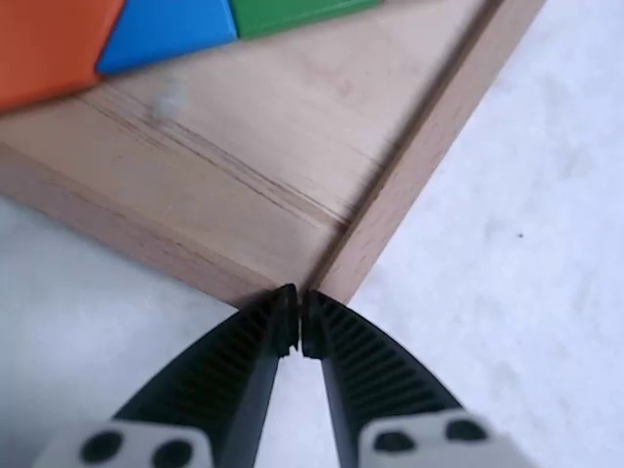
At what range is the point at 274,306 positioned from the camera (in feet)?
0.40

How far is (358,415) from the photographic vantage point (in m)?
0.08

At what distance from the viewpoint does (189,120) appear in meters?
0.13

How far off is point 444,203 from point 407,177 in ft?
0.05

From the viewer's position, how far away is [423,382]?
0.293 ft

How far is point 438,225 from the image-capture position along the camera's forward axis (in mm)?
143

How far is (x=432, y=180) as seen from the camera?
140 mm

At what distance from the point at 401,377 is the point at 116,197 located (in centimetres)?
9.8

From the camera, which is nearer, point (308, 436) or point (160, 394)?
point (160, 394)

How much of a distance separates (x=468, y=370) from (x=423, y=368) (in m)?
0.07

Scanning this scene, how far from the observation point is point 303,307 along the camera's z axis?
0.433ft

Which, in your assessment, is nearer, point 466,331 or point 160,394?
point 160,394

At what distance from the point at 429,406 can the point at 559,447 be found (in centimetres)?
12.1

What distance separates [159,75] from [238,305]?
72 millimetres

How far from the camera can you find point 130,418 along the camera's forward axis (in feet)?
0.27

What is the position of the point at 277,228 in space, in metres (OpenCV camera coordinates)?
(-0.014, -0.002, 0.142)

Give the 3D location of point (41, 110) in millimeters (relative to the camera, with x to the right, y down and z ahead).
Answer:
(-80, -35, 126)

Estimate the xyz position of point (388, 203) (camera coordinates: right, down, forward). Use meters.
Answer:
(0.021, -0.010, 0.136)

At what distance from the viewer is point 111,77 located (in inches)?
4.98

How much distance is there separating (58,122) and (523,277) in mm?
152
